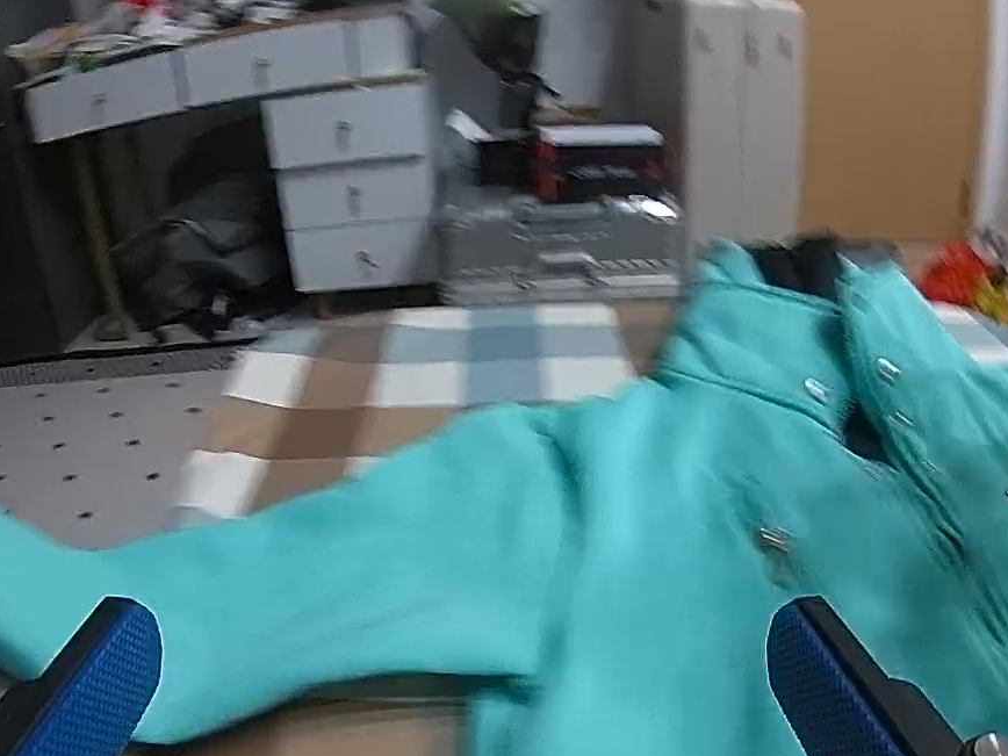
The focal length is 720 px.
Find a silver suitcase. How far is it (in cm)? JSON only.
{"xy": [510, 245], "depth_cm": 128.4}
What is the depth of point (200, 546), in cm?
29.4
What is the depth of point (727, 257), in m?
0.494
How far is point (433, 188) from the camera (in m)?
1.477
